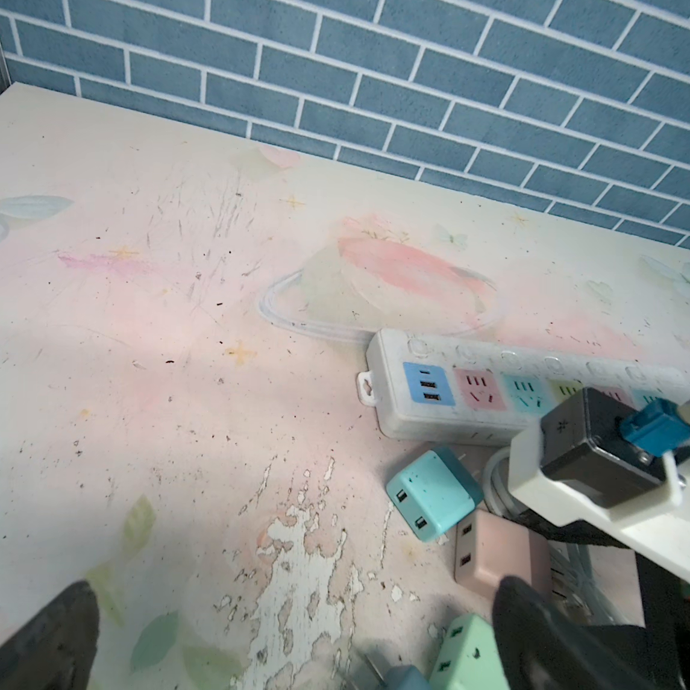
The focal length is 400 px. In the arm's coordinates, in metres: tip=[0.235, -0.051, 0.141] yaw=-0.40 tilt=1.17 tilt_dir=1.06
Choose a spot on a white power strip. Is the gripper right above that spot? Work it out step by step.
White power strip: pixel (446, 390)
Spot straight below the gripper: (224, 652)
Offset right in the image: about 0.143 m
Offset up in the image: about 0.149 m
Image right, in the arm's axes = (cos(yaw), sin(yaw)) = (cos(-0.40), sin(-0.40)) = (0.921, -0.389)
Image up, in the arm's axes = (-sin(yaw), cos(yaw)) = (0.389, 0.921)
Move = offset right * image right + offset up * image up = 0.143 * (0.921, -0.389) + 0.149 * (0.389, 0.921) = (0.190, 0.082) m
Target = tip + move = (0.235, -0.051) + (0.190, 0.082) = (0.425, 0.031) m
Length of the move = sqrt(0.190^2 + 0.082^2) = 0.207 m
Lined up (within 0.02 m)? 0.207 >= 0.02, so no
